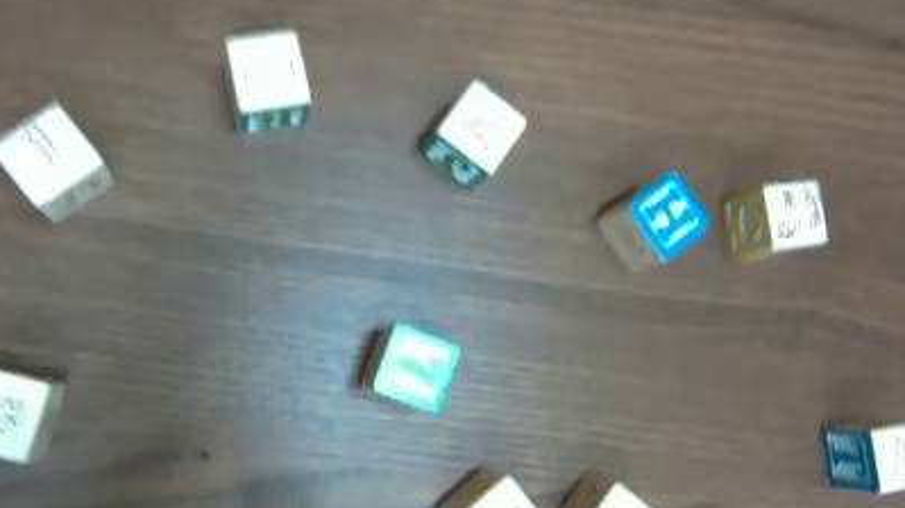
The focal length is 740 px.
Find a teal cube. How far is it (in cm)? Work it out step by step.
Position in the image: (411, 368)
Endpoints: (399, 403), (423, 332)
Apparent size = sqrt((423 - 399)**2 + (403 - 332)**2) = 75 px
True size ~ 3.0 cm
Distance = focal length * true size / apparent size = 740 * 3.0 / 75 = 29.6 cm
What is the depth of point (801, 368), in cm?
37.5
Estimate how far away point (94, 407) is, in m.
0.301
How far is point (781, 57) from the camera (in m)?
0.390
